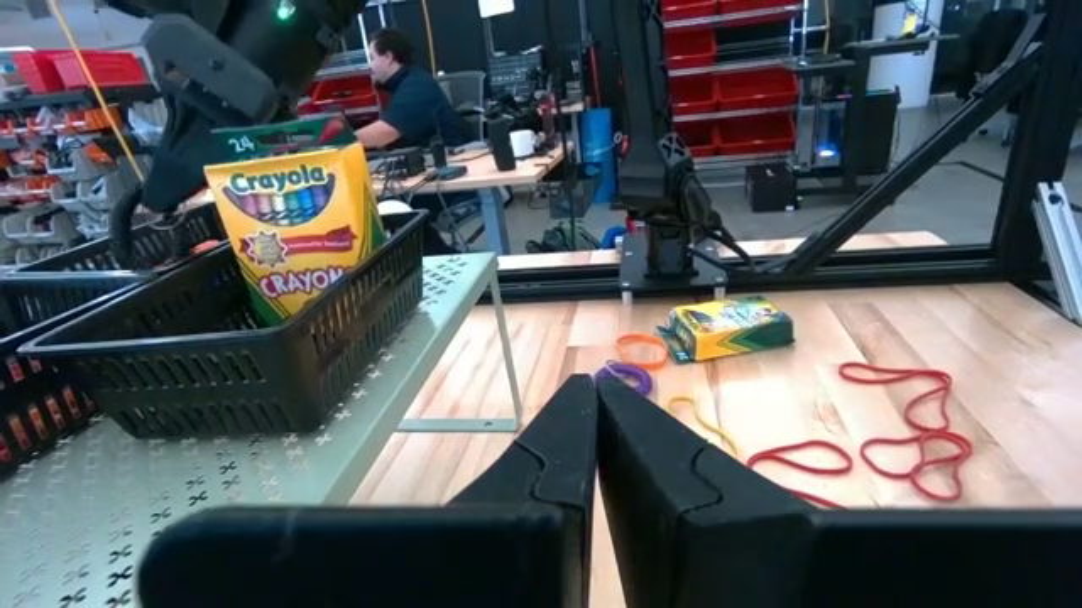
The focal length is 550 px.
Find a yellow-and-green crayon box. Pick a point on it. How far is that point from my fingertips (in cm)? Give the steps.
Where the fingertips would meet: pixel (596, 404), depth ≈ 11.0 cm
Yellow-and-green crayon box: pixel (295, 201), depth ≈ 26.7 cm
Forward = object depth - fingertip depth = 26.7 - 11.0 = 15.7 cm
Right of the fingertips ≈ -13.3 cm
Down from the fingertips ≈ -7.1 cm
Straight-line distance = √(forward² + right² + down²) = √(15.7² + (-13.3)² + (-7.1)²) = 21.8 cm
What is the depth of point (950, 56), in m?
3.345
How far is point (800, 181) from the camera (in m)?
3.512
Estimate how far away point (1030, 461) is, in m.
0.353
